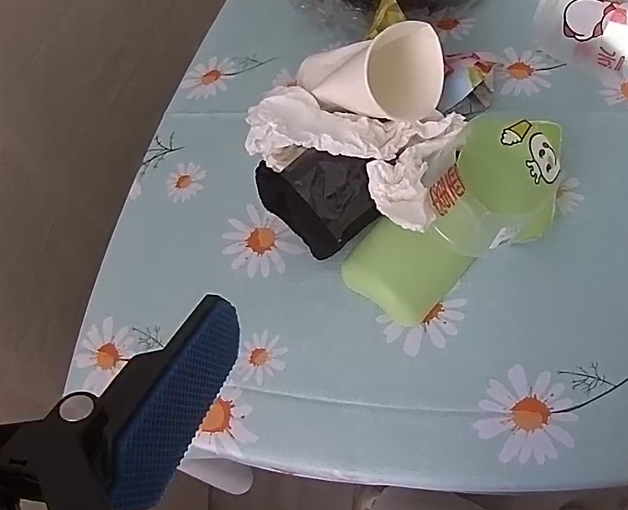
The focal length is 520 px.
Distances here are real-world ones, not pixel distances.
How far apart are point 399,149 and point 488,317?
12.7 centimetres

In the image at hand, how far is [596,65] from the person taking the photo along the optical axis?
1.250 ft

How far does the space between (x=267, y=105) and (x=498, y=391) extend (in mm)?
236

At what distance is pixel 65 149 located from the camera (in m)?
0.620

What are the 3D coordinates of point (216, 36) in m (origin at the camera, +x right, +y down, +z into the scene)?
(-0.118, -0.235, 0.535)

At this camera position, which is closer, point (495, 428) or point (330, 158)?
point (495, 428)

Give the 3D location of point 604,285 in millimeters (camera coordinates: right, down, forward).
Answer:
(187, 26, 299)

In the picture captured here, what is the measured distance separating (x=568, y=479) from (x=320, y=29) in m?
0.457

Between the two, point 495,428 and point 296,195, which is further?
point 296,195

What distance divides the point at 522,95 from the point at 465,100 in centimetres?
5.3

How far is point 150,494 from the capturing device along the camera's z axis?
83 mm

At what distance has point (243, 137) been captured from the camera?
0.446 metres

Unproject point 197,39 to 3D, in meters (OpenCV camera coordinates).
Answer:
(-0.230, -0.377, 0.875)

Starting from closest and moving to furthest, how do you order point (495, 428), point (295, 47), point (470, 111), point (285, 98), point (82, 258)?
1. point (495, 428)
2. point (285, 98)
3. point (470, 111)
4. point (295, 47)
5. point (82, 258)

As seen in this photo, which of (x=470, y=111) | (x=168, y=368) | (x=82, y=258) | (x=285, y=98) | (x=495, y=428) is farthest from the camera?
(x=82, y=258)

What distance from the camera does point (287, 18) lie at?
51.9 cm

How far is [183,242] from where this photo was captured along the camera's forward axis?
0.410m

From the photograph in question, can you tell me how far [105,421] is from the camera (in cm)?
8.2

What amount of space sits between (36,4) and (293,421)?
0.551 meters

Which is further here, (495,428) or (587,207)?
(587,207)

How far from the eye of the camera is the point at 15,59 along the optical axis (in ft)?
1.670

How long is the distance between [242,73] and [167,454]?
0.455 m

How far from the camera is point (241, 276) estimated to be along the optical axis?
1.249 ft
